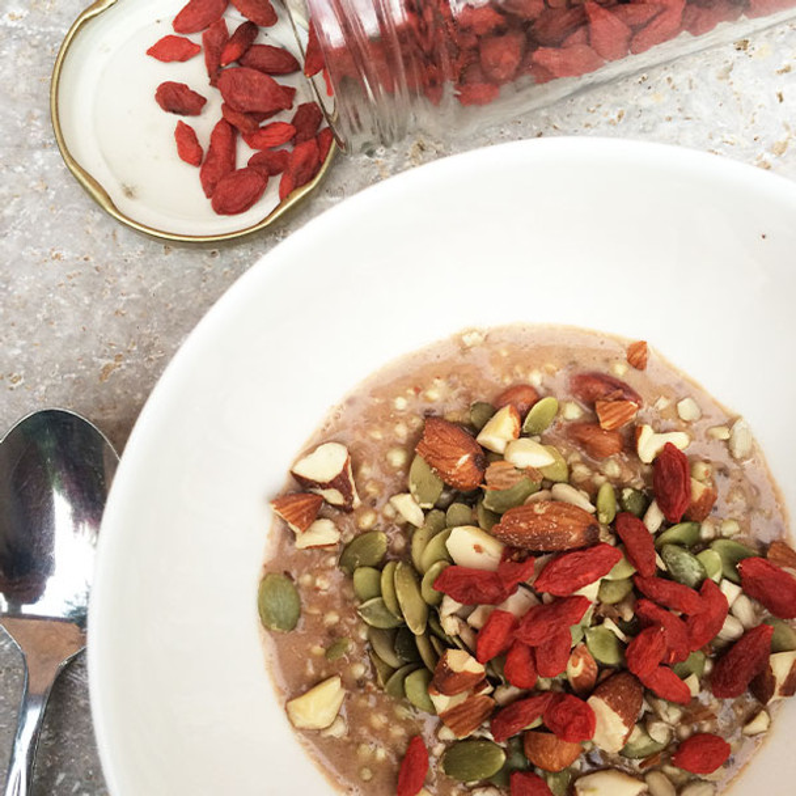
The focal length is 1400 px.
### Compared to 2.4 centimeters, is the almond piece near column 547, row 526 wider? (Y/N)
N

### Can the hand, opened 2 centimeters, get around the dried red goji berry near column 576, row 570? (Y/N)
Y

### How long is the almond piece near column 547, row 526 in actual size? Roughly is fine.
2 centimeters

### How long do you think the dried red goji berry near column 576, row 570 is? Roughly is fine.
2 centimeters

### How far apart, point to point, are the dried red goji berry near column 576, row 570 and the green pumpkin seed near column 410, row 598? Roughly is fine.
4 centimeters

